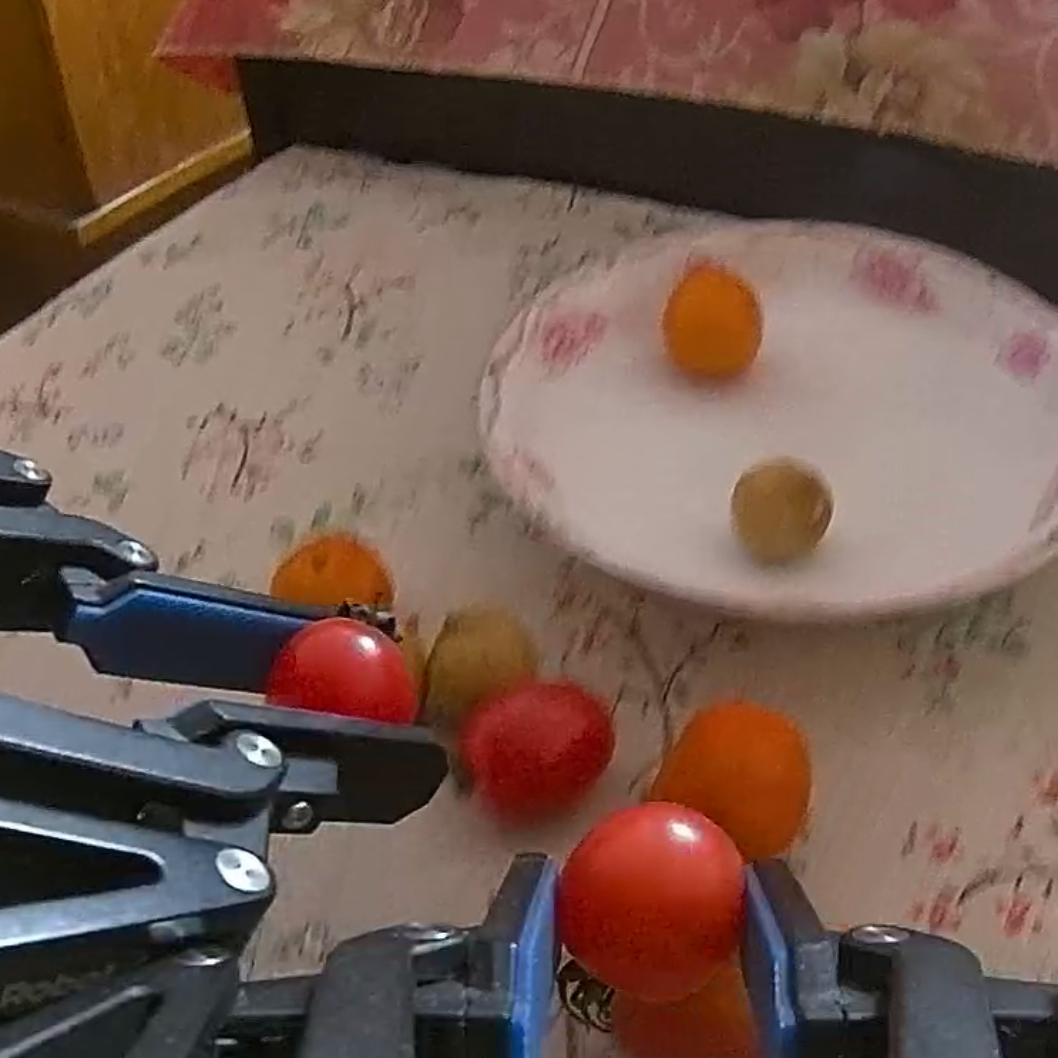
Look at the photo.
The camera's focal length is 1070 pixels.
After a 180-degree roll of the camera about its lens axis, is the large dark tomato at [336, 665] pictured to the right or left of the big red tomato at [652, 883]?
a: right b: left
a: right
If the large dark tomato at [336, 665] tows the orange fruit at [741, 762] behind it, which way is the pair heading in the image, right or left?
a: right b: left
b: left
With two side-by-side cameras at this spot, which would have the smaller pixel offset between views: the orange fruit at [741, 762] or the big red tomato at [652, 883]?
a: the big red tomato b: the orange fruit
b: the orange fruit
